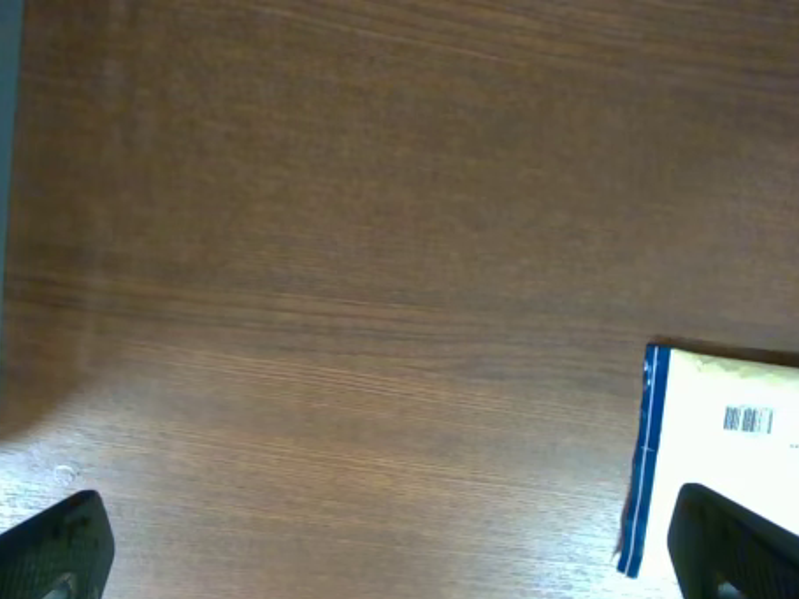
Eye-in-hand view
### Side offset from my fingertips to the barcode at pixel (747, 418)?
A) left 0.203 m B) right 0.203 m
B

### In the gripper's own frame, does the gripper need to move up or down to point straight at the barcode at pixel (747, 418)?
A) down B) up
A

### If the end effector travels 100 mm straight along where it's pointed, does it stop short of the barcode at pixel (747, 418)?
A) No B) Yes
B

